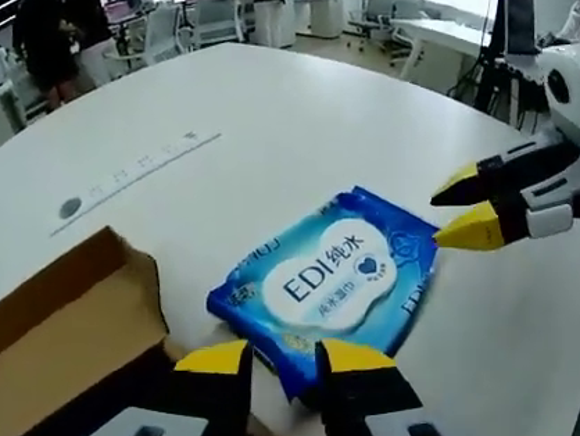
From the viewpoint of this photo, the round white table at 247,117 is 46 cm away.
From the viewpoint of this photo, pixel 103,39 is 177 cm away.
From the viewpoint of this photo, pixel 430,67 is 212 cm away.
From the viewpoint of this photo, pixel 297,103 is 49 cm away.
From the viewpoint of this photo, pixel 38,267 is 25 cm away.
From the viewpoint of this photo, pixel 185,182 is 35 cm away.
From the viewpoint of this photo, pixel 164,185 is 34 cm away.
